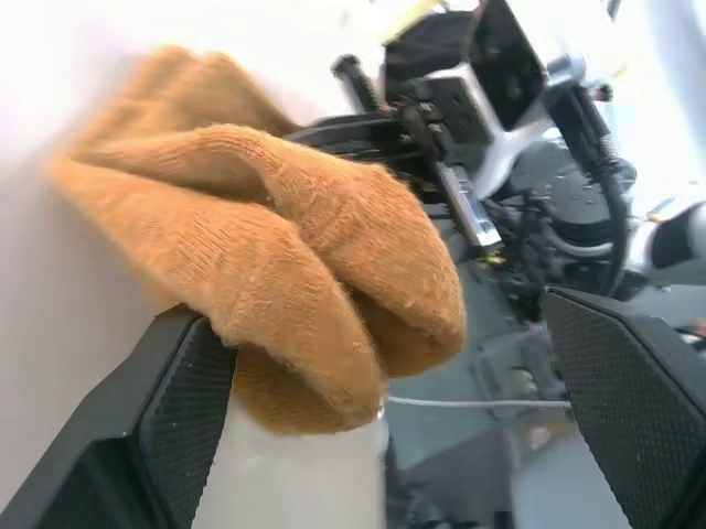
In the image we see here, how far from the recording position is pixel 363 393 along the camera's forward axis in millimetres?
84

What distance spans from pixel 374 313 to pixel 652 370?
50 mm

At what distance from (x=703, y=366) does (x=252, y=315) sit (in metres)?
0.071

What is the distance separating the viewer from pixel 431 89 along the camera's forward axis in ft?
0.580

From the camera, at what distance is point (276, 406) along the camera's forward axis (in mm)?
97

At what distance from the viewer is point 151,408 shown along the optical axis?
0.060 m

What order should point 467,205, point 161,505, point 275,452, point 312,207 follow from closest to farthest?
point 161,505, point 312,207, point 275,452, point 467,205

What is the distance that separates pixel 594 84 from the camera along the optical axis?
139 millimetres

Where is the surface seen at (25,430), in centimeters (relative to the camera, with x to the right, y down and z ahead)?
(-5.6, 2.8, 7.3)

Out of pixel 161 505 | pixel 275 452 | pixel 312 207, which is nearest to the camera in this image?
pixel 161 505

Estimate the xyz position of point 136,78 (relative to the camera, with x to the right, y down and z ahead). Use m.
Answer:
(-0.066, -0.057, 0.130)

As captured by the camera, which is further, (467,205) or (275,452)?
(467,205)

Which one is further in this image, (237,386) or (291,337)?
(237,386)

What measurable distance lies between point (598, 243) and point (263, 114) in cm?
25.5

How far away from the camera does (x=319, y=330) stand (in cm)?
7.8

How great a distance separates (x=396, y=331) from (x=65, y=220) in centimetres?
7.7

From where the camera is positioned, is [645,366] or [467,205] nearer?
[645,366]

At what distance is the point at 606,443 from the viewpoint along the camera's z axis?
0.248 feet

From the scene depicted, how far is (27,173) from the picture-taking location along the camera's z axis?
9.3 cm

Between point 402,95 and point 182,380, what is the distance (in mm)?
159

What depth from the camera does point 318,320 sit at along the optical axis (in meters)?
0.077

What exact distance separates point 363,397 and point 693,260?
291 millimetres

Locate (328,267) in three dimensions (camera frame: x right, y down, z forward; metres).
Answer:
(-0.005, 0.000, 0.084)
